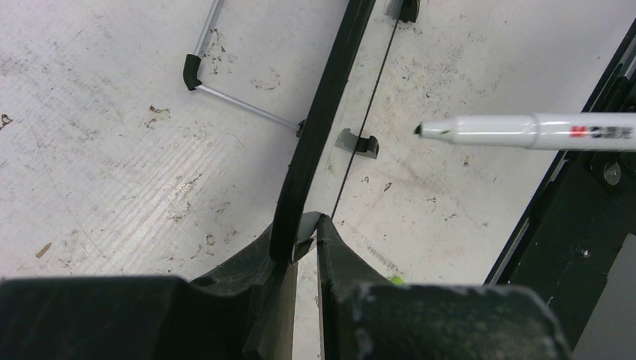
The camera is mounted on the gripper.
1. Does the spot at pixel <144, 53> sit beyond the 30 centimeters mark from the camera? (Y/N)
N
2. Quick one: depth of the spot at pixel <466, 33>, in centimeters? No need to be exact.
34 centimeters
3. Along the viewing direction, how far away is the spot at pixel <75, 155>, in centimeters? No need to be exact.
23 centimeters
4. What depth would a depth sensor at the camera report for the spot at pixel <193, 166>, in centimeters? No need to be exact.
26 centimeters
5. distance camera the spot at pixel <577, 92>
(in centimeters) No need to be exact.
39 centimeters
